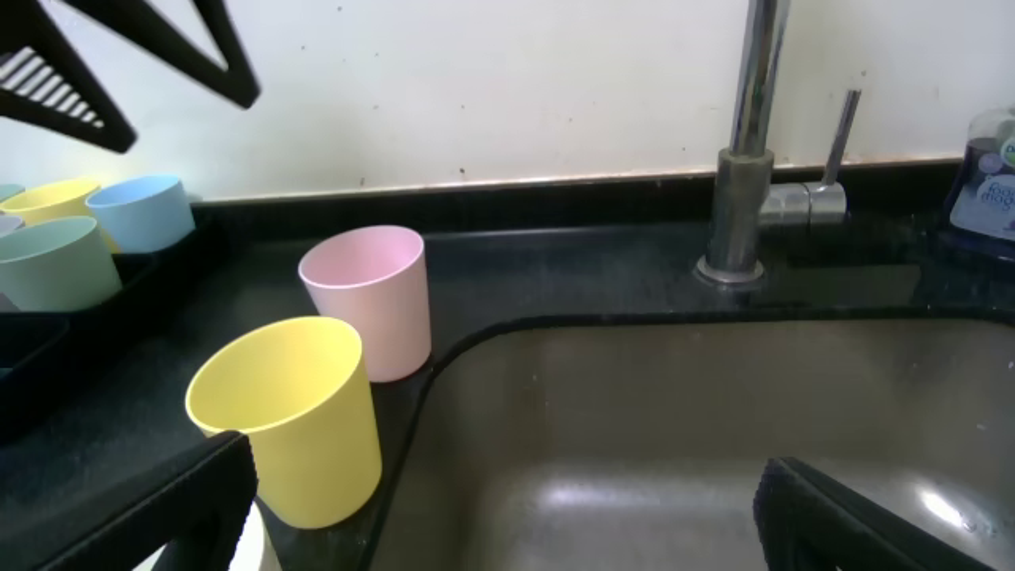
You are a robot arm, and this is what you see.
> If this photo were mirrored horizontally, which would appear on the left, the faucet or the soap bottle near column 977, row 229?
The soap bottle.
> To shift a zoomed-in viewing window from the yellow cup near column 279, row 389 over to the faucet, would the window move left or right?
Right.
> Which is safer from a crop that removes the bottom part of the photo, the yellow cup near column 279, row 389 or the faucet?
The faucet.
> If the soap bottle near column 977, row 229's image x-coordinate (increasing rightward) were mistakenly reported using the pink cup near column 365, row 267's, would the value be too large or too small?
Too small.
